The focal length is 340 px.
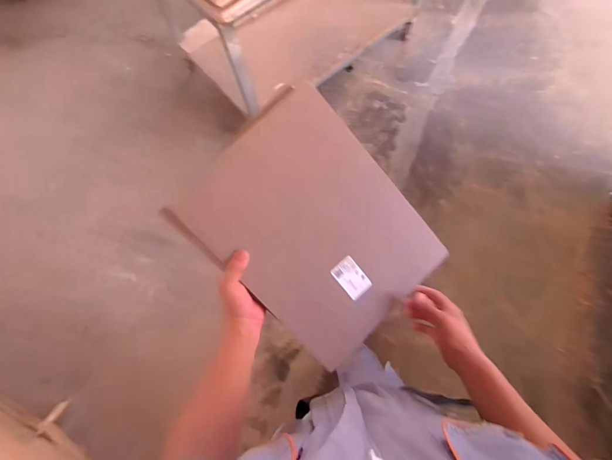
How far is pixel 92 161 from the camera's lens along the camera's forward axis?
1990mm

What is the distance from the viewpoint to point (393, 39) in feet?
7.73

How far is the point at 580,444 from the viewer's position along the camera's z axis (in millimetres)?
1164

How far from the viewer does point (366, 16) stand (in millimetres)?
1944

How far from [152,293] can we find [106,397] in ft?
2.05

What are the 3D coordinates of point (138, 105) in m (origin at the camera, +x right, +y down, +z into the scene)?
(-1.177, -0.876, 2.395)

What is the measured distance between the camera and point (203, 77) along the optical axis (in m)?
2.41

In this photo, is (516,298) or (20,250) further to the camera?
(20,250)

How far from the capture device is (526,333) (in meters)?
1.34

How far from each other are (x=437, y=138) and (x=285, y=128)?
57.38 inches

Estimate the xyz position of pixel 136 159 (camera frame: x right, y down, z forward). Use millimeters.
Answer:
(-945, -390, 1896)

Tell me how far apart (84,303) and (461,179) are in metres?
2.19

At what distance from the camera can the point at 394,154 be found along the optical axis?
190.5 centimetres

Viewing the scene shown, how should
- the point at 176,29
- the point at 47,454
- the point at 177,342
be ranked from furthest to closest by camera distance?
the point at 176,29 > the point at 177,342 > the point at 47,454

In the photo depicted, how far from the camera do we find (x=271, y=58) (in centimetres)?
217.6

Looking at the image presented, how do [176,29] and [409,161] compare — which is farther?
[176,29]

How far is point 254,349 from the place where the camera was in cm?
49.3

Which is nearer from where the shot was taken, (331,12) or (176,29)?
(331,12)

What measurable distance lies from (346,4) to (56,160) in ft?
6.32

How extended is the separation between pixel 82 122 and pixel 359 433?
108.68 inches

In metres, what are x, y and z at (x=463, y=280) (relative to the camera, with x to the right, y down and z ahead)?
(0.680, 0.218, 1.466)

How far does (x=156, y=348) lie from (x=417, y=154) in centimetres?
172.9

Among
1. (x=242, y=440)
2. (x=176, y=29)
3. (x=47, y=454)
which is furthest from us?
(x=176, y=29)
